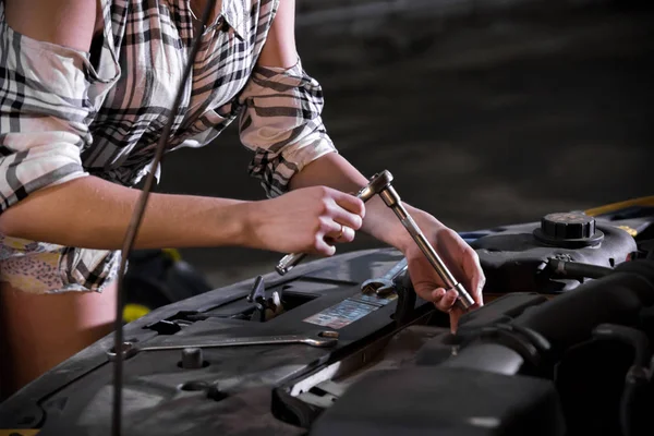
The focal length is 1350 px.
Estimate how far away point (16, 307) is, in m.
1.501
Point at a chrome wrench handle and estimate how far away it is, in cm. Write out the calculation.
Position in the image: (238, 341)
Endpoints: (107, 352), (336, 337)
Apparent size = sqrt((336 - 107)^2 + (352 - 337)^2) = 229 px
Physical size ≈ 20.7 cm
Depth = focal length * physical size / apparent size = 1350 * 20.7 / 229 = 122.0 cm
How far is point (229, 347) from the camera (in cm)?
121.7
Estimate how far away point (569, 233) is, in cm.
140.2
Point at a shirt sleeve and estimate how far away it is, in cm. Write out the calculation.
Position in the image: (282, 124)
Endpoints: (279, 194), (283, 69)
Apparent size = sqrt((283 - 279)^2 + (194 - 69)^2) = 125 px
Physical size ≈ 14.0 cm
Depth = focal length * physical size / apparent size = 1350 * 14.0 / 125 = 151.2 cm
